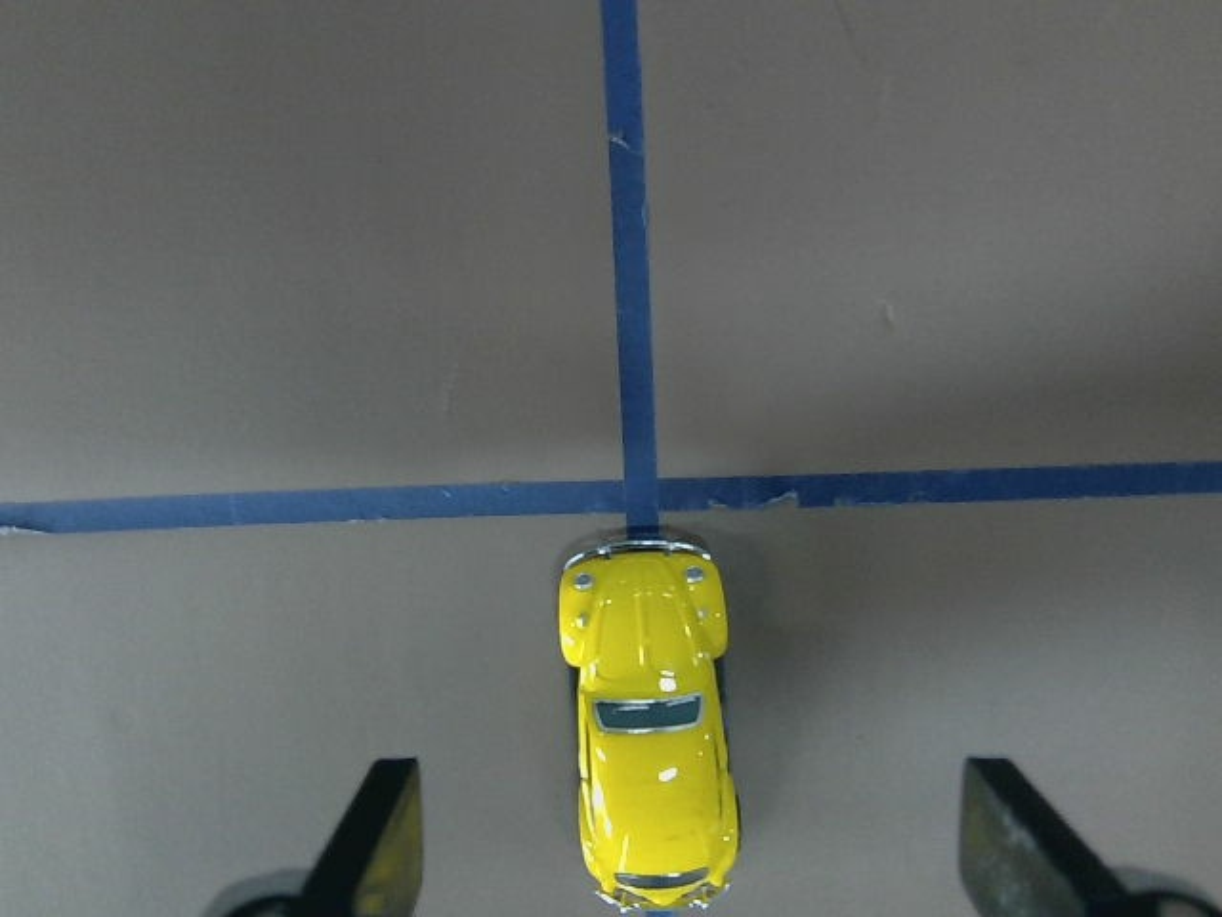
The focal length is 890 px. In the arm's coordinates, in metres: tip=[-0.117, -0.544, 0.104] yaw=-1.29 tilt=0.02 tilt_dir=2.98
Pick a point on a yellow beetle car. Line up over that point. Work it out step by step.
Yellow beetle car: pixel (642, 600)
Where the gripper would land: (667, 641)
Gap right in the picture ≈ -0.006 m
Gap up in the picture ≈ 0.010 m
Picture right, in the arm's axes = (cos(yaw), sin(yaw)) = (cos(-1.29), sin(-1.29)) = (0.277, -0.961)
Picture up, in the arm's axes = (-sin(yaw), cos(yaw)) = (0.961, 0.277)
Move = gap right × picture right + gap up × picture up = -0.006 × (0.277, -0.961) + 0.010 × (0.961, 0.277) = (0.008, 0.009) m
Goal = tip + move = (-0.117, -0.544) + (0.008, 0.009) = (-0.109, -0.535) m
Distance to move = √(0.008² + 0.009²) = 0.012 m
Lined up before the move (within 0.02 m)? 0.012 < 0.02, so yes
